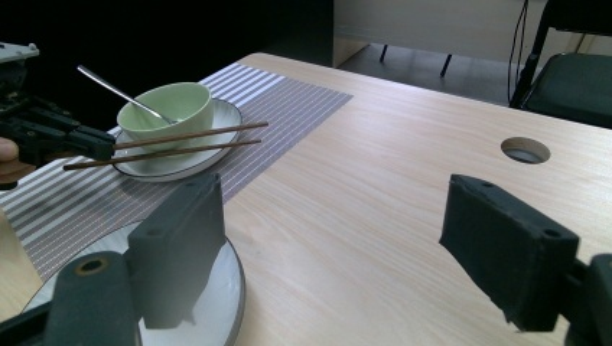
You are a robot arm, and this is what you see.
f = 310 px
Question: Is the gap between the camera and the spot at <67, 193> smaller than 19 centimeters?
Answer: no

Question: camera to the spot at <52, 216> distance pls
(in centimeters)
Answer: 38.3 centimeters

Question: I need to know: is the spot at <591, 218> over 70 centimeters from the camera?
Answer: no

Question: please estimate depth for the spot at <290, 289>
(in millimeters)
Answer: 276 millimeters

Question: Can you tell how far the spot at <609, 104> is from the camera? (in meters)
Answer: 0.757 meters

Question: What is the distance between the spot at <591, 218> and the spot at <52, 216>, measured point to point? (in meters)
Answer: 0.585 meters

